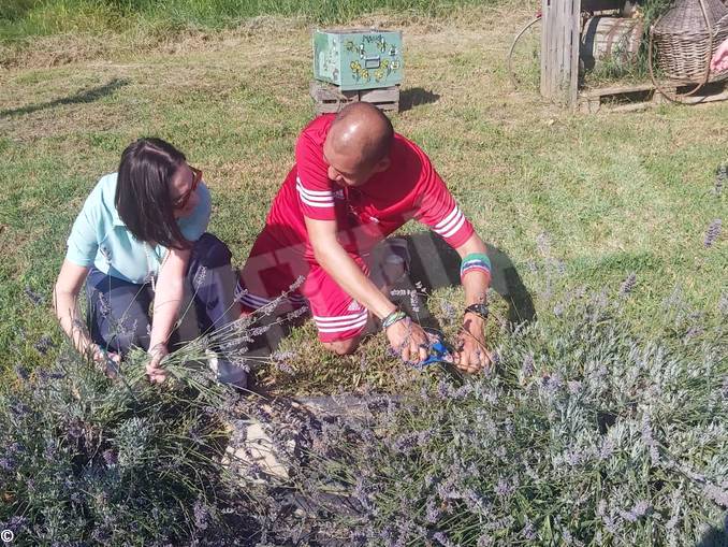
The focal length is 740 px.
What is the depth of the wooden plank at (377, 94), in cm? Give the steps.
Edges: (359, 97), (399, 93)
Real size ≈ 35.6 cm
Size in the image = √((399 - 359)² + (97 - 93)²) = 40 px
Distance = focal length × real size / size in the image = 740 × 35.6 / 40 = 658.6 cm
